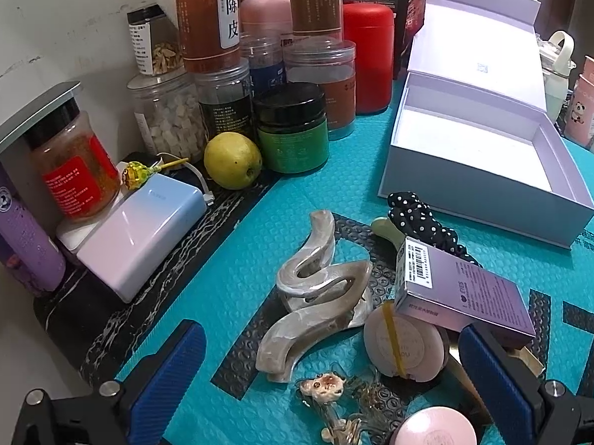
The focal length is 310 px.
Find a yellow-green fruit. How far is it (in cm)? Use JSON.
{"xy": [231, 158], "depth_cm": 26.3}
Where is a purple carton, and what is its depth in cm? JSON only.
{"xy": [440, 289], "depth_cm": 14.9}
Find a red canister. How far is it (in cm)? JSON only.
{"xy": [368, 23], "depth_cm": 30.7}
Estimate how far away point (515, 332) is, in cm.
14.1
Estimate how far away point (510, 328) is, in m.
0.141
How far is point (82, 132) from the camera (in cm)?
18.9
